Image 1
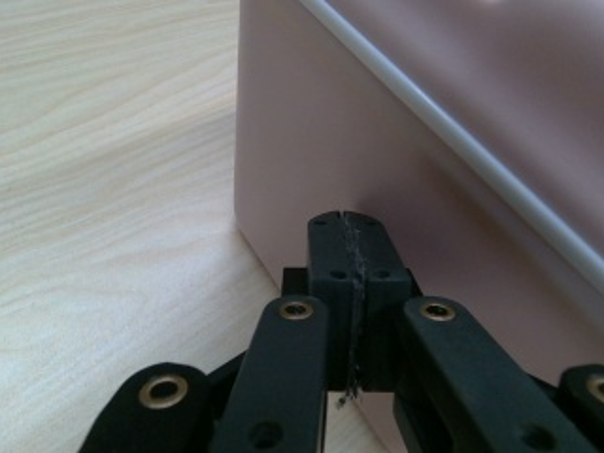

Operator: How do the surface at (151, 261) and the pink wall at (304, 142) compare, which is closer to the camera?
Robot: the pink wall at (304, 142)
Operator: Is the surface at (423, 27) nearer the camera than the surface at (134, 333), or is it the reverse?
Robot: the surface at (423, 27)
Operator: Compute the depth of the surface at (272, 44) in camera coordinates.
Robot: roughly 110 mm
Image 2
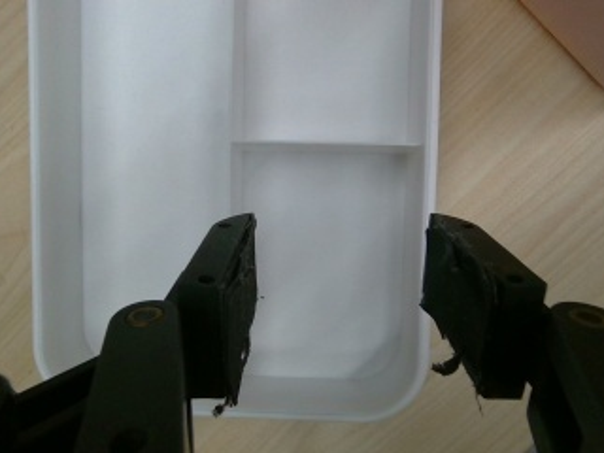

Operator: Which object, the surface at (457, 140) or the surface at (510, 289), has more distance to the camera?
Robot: the surface at (457, 140)
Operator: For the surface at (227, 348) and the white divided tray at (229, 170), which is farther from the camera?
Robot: the white divided tray at (229, 170)
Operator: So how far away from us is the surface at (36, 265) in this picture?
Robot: roughly 164 mm
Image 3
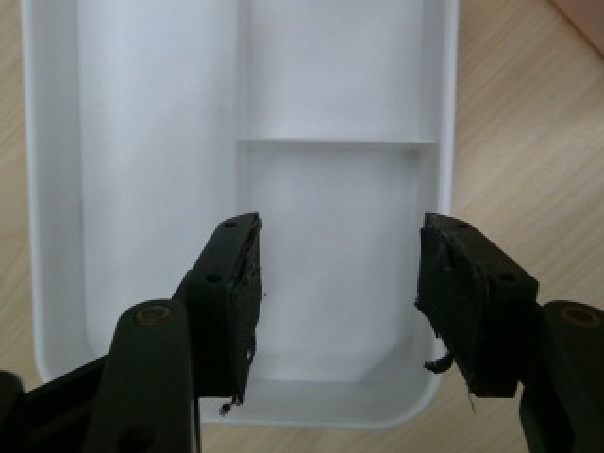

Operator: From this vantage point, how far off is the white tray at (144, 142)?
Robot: roughly 179 mm
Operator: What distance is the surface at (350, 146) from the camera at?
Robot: roughly 172 mm
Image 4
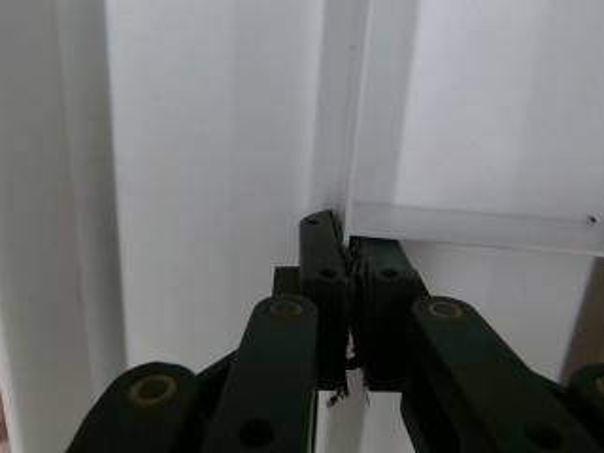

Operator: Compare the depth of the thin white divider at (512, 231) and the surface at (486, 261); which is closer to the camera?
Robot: the thin white divider at (512, 231)
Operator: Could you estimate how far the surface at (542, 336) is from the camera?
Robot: roughly 173 mm
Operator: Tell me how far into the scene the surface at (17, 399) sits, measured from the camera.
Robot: roughly 149 mm
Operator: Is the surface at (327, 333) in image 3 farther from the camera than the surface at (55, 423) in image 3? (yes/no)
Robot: yes
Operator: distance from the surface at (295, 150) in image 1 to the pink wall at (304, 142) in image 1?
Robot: roughly 9 mm
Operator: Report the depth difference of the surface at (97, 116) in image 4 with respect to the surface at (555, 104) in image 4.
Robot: roughly 24 mm
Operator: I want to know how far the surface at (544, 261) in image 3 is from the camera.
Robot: roughly 176 mm
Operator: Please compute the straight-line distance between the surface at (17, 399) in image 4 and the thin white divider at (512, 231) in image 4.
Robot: roughly 183 mm
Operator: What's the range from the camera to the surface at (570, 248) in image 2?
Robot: roughly 182 mm
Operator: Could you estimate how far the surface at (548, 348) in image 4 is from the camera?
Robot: roughly 174 mm
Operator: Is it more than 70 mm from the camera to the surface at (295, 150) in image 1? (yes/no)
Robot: yes
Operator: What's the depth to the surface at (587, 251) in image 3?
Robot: roughly 174 mm
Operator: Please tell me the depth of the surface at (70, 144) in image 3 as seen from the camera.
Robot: roughly 174 mm
